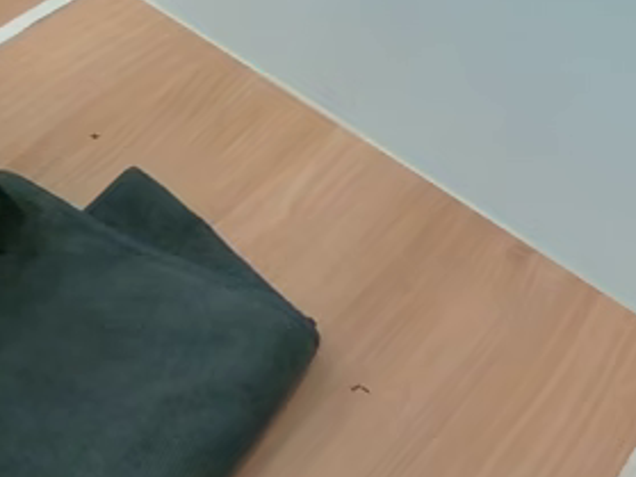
Camera distance of pixel x=281, y=427? (Unit: m) Answer in a sentence.
That's 0.415 metres.

Does pixel x=402, y=462 fall at a range of less than 0.31 metres from the camera? Return a boolean.
False

I need to know which is nearer the camera, pixel x=557, y=106 or pixel x=222, y=76. Answer in a sentence.
That would be pixel x=557, y=106.

